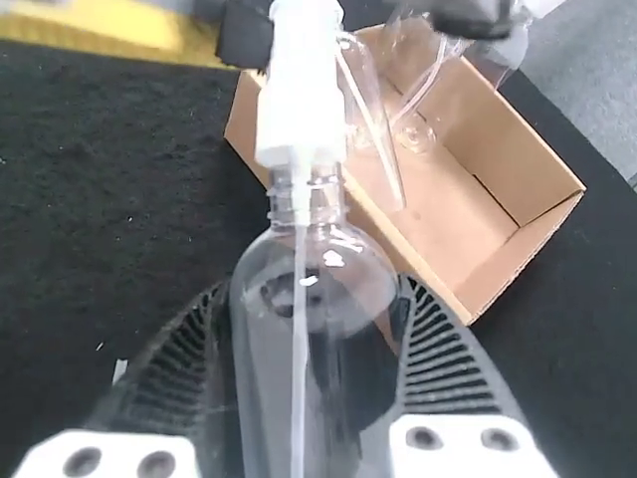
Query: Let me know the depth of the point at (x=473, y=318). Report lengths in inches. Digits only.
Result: 7.5
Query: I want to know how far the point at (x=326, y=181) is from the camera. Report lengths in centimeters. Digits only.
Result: 10.5
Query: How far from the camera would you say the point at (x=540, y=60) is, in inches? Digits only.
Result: 23.6
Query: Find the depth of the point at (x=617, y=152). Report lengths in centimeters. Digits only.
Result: 60.8
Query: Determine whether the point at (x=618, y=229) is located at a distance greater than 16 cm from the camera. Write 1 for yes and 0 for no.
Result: 1
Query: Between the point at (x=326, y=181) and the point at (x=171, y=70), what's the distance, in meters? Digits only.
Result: 0.199
